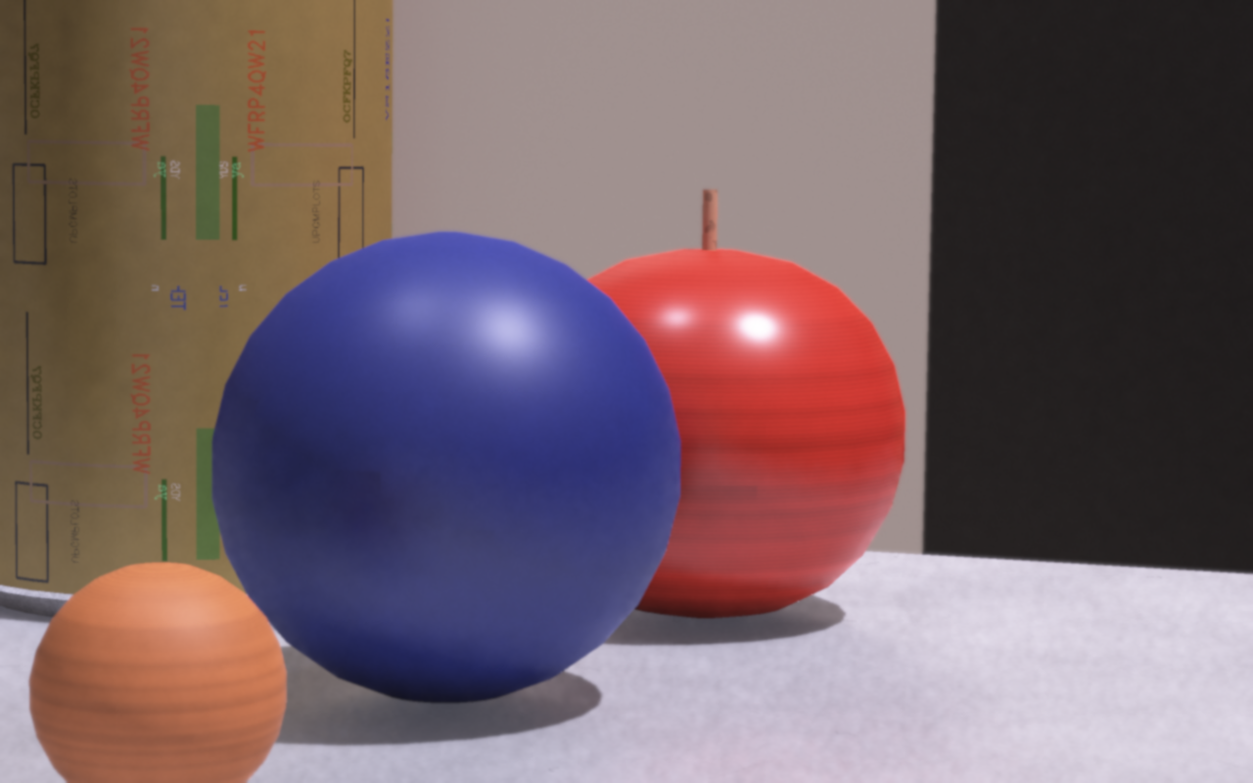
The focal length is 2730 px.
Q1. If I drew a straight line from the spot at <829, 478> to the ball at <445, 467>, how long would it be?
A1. About 96 millimetres

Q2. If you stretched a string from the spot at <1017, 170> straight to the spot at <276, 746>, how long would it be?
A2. About 5314 millimetres

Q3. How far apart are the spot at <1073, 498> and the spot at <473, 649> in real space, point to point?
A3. About 5171 millimetres

